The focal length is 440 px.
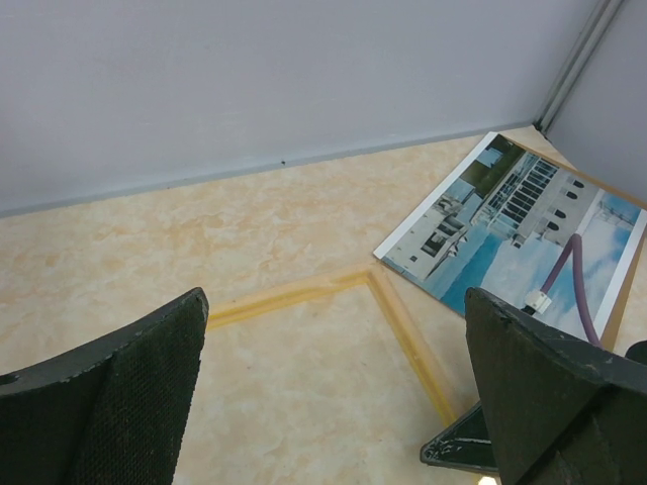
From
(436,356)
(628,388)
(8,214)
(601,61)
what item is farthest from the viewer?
(601,61)

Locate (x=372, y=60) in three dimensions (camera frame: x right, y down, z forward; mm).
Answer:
(73, -270, 643)

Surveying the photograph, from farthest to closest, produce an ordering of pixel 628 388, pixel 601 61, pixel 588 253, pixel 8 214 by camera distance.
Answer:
1. pixel 601 61
2. pixel 588 253
3. pixel 8 214
4. pixel 628 388

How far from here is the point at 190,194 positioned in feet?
2.112

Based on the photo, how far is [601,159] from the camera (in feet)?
2.601

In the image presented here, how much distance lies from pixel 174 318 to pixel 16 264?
0.545 m

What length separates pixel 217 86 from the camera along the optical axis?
23.18 inches

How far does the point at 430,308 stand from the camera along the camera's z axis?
1.821 feet

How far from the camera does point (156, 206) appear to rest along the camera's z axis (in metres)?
0.623

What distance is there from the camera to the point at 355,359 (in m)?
0.504

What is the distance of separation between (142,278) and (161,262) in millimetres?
31

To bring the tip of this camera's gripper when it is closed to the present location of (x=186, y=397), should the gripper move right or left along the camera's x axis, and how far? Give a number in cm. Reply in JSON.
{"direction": "left", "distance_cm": 4.5}

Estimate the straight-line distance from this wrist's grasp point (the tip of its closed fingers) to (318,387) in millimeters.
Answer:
359

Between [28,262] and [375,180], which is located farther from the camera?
[375,180]

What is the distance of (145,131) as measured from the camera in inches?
23.61

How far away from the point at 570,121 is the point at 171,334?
926 millimetres

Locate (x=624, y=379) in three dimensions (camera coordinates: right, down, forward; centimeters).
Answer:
(5.1, 2.3, 7.1)

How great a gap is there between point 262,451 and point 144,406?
37.6 cm

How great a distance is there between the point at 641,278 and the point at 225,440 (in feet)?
2.000

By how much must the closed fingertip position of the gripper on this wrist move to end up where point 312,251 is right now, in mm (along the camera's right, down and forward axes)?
(-18, -8, 449)

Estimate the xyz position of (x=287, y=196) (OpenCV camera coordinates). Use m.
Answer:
(-0.053, -0.069, 0.660)

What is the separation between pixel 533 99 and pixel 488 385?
2.832 feet

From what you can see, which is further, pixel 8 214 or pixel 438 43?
pixel 438 43

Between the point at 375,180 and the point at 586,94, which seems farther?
the point at 586,94

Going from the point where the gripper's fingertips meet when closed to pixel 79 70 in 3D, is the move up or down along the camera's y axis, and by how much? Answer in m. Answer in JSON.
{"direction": "up", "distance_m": 0.220}

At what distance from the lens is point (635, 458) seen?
0.206 ft

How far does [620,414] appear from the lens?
0.066 meters
